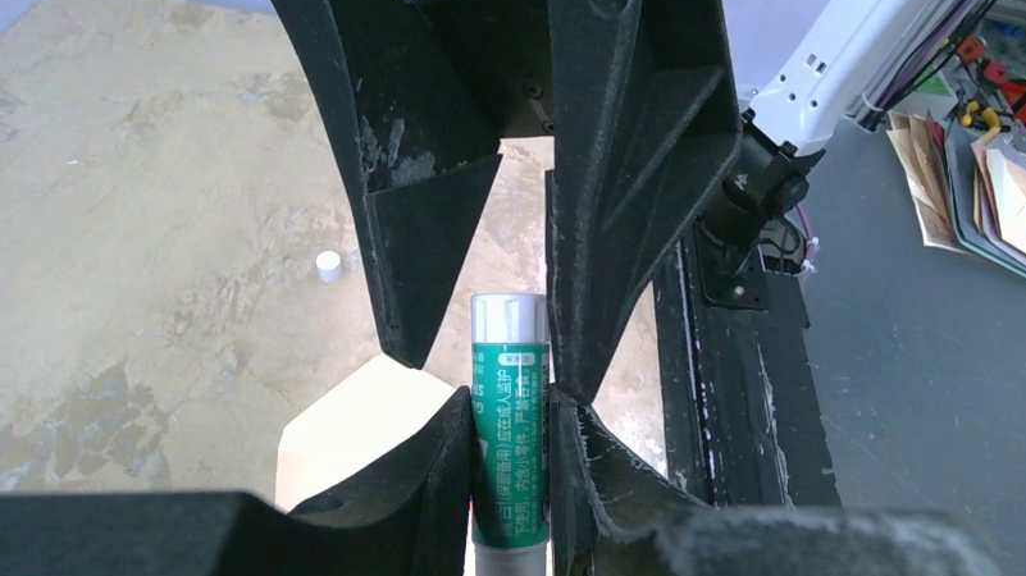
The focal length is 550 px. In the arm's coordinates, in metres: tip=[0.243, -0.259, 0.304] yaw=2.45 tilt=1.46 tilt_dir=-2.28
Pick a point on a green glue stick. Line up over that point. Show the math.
Green glue stick: at (510, 350)
Where the gripper would land: (522, 393)
Gap right in the picture ≈ -0.005 m
Gap up in the picture ≈ 0.000 m
Picture right, in the arm's axes = (cos(yaw), sin(yaw)) = (cos(2.45), sin(2.45)) = (-0.770, 0.638)
Picture up, in the arm's axes = (-sin(yaw), cos(yaw)) = (-0.638, -0.770)
Move = gap right × picture right + gap up × picture up = -0.005 × (-0.770, 0.638) + 0.000 × (-0.638, -0.770) = (0.004, -0.003) m
New position = tip + move = (0.243, -0.259) + (0.004, -0.003) = (0.247, -0.262) m
Distance to move = √(0.004² + (-0.003)²) = 0.005 m
Lined up to begin with (within 0.02 m)? 0.005 < 0.02, so yes
